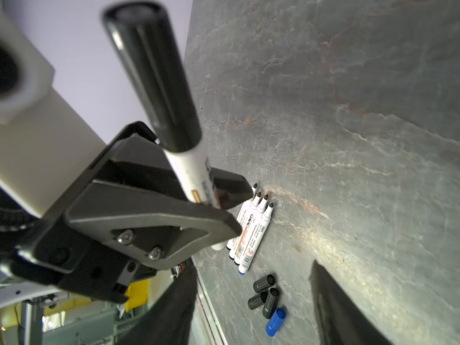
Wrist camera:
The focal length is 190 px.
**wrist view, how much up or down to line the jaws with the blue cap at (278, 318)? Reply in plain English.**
The blue cap at (278, 318) is 16.6 centimeters down.

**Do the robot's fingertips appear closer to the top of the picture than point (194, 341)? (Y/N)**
Y.

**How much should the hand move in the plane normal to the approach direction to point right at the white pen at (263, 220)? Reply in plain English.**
Shift 1.5 centimeters right and 8.9 centimeters down.

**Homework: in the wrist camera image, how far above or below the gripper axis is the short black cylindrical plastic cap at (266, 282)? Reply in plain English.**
Target offset 14.6 centimeters down.

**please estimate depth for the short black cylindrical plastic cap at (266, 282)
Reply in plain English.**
Its depth is about 24.6 centimeters.

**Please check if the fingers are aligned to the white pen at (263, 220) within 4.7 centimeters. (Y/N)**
N

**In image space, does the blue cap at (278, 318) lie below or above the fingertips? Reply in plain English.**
In the photo, the blue cap at (278, 318) is below the fingertips.

